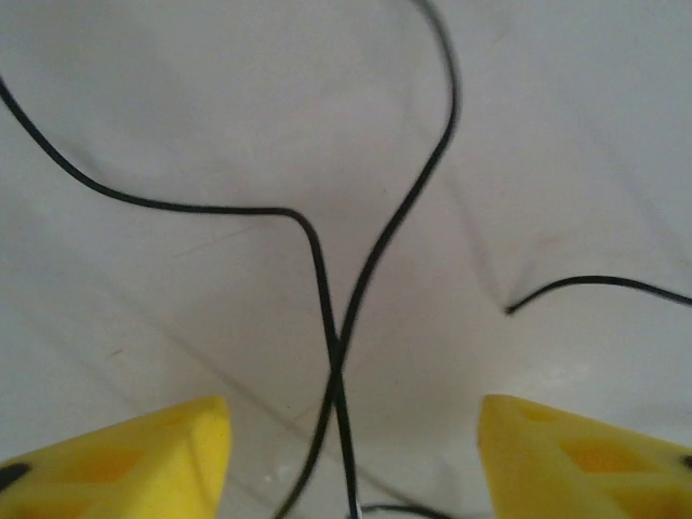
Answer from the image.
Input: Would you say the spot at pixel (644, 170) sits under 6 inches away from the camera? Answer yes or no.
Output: Yes
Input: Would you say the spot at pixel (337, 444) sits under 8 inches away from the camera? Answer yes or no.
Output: Yes
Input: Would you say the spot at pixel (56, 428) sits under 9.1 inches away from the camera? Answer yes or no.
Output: Yes
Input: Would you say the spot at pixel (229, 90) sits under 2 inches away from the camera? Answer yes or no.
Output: No
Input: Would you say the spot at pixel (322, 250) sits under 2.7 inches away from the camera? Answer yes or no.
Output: No
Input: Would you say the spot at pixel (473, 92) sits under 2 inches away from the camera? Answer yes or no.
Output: No
